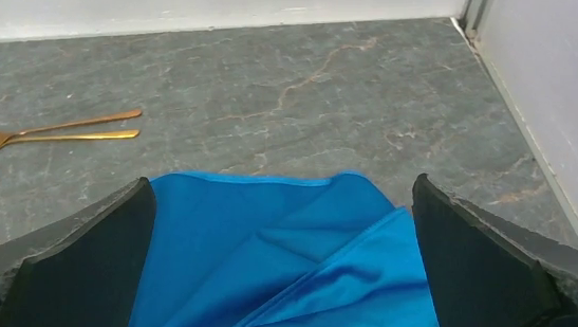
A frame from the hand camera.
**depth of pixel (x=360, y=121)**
0.545 meters

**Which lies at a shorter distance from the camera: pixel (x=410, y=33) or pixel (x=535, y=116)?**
Pixel (x=535, y=116)

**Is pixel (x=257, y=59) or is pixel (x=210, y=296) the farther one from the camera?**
Pixel (x=257, y=59)

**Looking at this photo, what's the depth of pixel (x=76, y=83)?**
0.588 meters

